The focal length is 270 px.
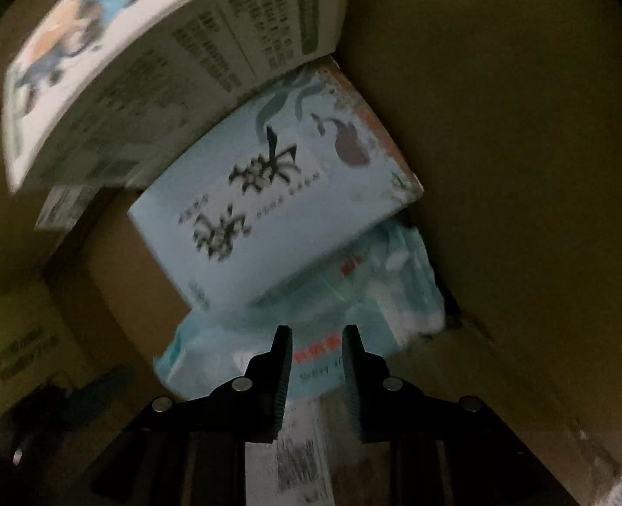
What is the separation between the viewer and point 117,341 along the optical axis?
0.23 meters

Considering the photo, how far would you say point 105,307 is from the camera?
24.2cm

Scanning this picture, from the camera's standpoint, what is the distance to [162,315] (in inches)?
9.95

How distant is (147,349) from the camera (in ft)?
0.83

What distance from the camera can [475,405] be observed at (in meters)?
0.06

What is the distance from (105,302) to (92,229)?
0.288ft

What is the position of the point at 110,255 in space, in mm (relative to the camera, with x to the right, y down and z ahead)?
(-229, 1, 241)

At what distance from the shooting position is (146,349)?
251mm

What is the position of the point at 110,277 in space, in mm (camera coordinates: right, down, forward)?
(-234, 27, 245)

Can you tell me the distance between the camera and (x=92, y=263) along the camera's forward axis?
9.48 inches

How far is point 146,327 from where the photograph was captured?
0.25 m
